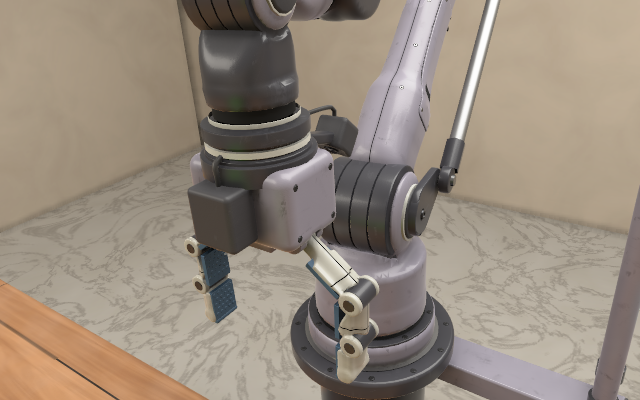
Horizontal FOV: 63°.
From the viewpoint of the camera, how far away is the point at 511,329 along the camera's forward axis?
1.844 metres

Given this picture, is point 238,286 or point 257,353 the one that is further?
point 238,286

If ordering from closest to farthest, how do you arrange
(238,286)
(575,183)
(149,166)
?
(238,286) → (575,183) → (149,166)

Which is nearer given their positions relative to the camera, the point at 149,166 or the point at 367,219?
the point at 367,219

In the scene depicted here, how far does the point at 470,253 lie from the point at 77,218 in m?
2.076

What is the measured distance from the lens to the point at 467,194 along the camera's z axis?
274.5cm

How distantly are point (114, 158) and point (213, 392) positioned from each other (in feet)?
6.643

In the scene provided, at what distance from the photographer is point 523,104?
2398 mm

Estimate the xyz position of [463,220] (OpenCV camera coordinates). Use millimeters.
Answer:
(711, 102, 2575)

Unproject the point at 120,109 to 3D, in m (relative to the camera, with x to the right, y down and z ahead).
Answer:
(-1.226, -0.556, 3.194)

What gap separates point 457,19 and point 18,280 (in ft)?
7.622

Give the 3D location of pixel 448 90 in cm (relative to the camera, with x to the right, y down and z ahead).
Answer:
(63.8, -54.3, 257.8)

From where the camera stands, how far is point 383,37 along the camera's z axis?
266.5 centimetres

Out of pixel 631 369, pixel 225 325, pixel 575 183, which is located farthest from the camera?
pixel 575 183

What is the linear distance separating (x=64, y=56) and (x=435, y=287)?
7.568 ft

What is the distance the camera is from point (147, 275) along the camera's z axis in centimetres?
229.8

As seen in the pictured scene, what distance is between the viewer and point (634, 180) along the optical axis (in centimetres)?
225.7

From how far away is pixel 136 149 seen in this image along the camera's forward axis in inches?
131.88

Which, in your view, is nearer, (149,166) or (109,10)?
(109,10)

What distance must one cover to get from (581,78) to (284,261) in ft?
4.946

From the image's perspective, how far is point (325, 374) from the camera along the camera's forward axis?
1.590 feet

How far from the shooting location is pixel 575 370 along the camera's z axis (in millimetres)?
1654

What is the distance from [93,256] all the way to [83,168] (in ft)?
2.678
